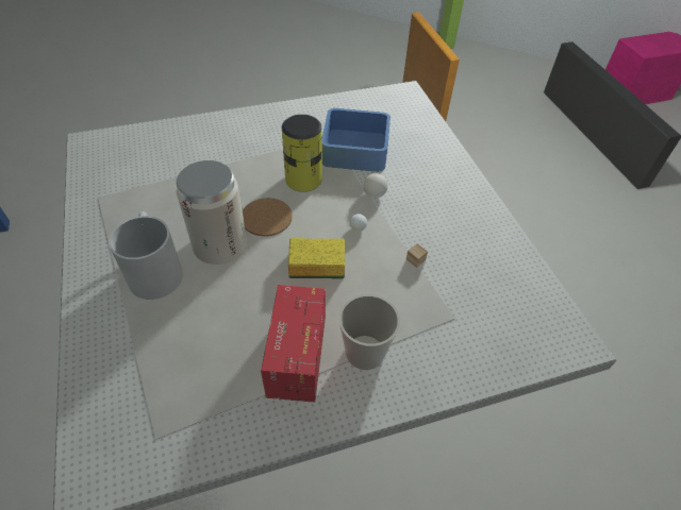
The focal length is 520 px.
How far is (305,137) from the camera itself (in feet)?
2.72

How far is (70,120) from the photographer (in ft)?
7.97

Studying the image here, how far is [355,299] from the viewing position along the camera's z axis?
0.68 metres

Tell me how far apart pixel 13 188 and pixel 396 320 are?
81.37 inches

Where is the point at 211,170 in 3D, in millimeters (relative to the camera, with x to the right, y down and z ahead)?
(-182, -119, 734)

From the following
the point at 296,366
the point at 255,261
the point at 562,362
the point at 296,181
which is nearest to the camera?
the point at 296,366

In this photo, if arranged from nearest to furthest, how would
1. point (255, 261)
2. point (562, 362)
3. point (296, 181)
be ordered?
point (562, 362), point (255, 261), point (296, 181)

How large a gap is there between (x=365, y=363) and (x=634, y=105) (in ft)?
6.68

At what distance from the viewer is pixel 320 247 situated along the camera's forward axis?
79.6cm

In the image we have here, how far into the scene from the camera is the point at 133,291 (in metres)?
0.76

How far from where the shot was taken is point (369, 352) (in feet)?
2.12

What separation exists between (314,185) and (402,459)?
3.035 ft

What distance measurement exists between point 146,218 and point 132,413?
0.27 metres

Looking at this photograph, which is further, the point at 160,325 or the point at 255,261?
the point at 255,261

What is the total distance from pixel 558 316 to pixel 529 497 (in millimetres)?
886

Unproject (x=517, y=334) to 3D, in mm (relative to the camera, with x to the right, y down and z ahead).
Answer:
(254, 114, 746)

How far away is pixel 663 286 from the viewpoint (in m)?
1.90

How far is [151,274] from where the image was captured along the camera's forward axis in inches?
28.54

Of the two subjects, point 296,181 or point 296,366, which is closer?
point 296,366

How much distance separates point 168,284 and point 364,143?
465 mm

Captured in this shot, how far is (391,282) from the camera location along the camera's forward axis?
0.80m

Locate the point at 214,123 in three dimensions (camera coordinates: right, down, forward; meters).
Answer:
(-0.252, -0.263, 1.043)
